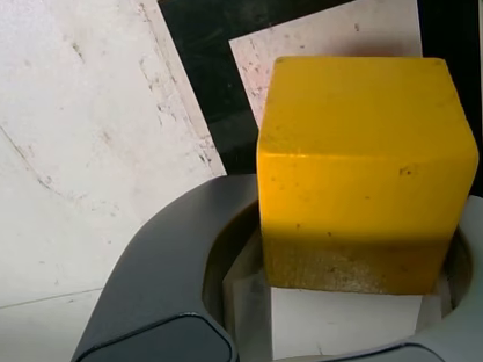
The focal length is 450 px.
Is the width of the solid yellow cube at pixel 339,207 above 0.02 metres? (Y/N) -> Y
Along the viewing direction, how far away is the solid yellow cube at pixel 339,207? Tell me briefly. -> 0.088 metres, roughly.
